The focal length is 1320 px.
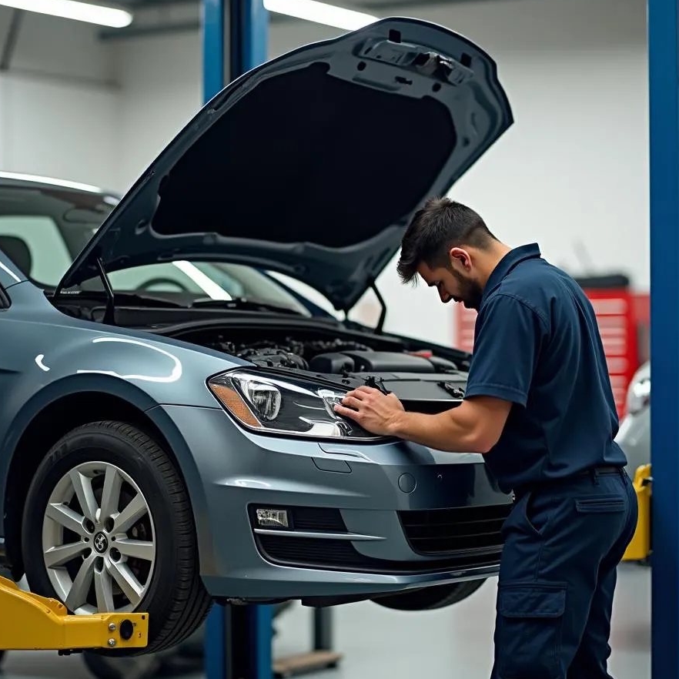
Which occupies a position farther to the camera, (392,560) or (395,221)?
(395,221)

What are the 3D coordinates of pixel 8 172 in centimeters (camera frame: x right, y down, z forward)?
(-115, -58, 459)

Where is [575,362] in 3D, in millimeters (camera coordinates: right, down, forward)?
(575, 55, 3213)

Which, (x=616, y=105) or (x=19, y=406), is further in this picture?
(x=616, y=105)

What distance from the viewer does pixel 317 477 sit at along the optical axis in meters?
3.27

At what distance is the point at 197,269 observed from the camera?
481 cm

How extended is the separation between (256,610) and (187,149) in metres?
2.21

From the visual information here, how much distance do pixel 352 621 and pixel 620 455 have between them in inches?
167

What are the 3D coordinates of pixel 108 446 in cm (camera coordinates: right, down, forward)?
(-60, 28, 343)

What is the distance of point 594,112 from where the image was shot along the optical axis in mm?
13400

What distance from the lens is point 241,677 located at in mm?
5157

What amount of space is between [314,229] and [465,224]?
4.25 feet

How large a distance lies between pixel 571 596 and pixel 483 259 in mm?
860

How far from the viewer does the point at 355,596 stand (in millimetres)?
3314

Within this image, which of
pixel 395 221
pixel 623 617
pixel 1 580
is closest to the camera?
pixel 1 580

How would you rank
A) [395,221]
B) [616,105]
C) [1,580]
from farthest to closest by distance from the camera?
[616,105] > [395,221] > [1,580]

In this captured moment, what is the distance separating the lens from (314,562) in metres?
3.30

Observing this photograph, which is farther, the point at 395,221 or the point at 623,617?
the point at 623,617

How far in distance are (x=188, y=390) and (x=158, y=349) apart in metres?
0.17

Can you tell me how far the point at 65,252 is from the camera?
4551 millimetres

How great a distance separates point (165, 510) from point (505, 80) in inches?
445

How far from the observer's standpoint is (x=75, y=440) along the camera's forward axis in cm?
350

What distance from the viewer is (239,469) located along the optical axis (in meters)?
3.26
